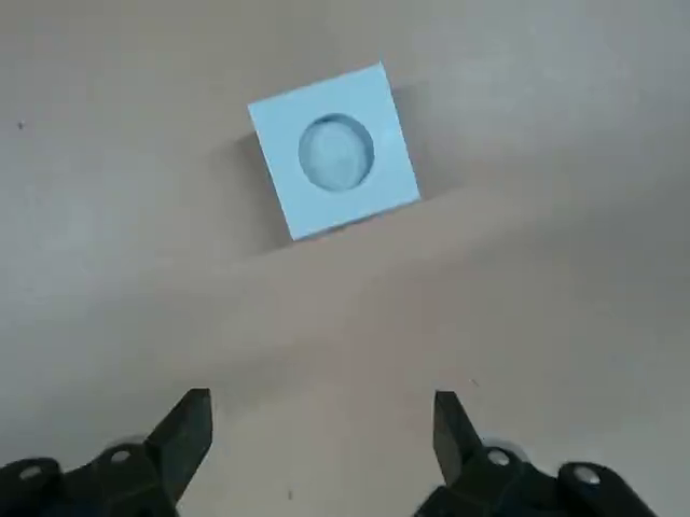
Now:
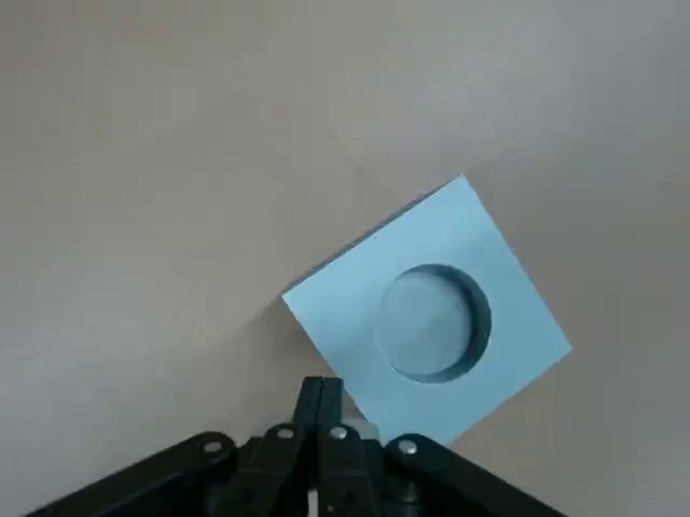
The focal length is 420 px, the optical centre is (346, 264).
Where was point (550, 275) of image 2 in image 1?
[450, 177]
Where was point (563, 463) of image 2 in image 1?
[419, 311]
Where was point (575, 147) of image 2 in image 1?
[497, 89]
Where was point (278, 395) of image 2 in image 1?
[236, 202]
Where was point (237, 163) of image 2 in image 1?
[249, 27]
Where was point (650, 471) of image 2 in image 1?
[477, 335]
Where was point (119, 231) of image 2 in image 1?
[154, 52]
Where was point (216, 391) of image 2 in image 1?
[194, 186]
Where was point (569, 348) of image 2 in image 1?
[418, 196]
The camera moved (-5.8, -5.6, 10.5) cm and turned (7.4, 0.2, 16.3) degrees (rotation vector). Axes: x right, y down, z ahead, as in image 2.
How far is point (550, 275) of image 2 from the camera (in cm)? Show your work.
In image 1: (450, 177)
Lens distortion: small
Without the rotation = (450, 177) rotated by (-7.4, -0.2, -16.3) degrees = (426, 207)
Parallax in x = 426 - 550 = -124 px
Pixels from centre = 426 - 346 = 80 px
Depth = (focal length × move right - pixels from centre × move ahead) / parallax = (420 × (-5.8) - 80 × 10.5) / (-124) = (-2436 - 840) / (-124) = -3276 / (-124) = 26.4 cm
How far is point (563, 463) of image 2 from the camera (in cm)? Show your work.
In image 1: (419, 311)
Lens distortion: small
Without the rotation = (419, 311) rotated by (-7.4, -0.2, -16.3) degrees = (437, 343)
Parallax in x = 437 - 563 = -126 px
Pixels from centre = 437 - 346 = 91 px
Depth = (focal length × move right - pixels from centre × move ahead) / parallax = (420 × (-5.8) - 91 × 10.5) / (-126) = (-2436 - 955.5) / (-126) = -3391.5 / (-126) = 26.9 cm
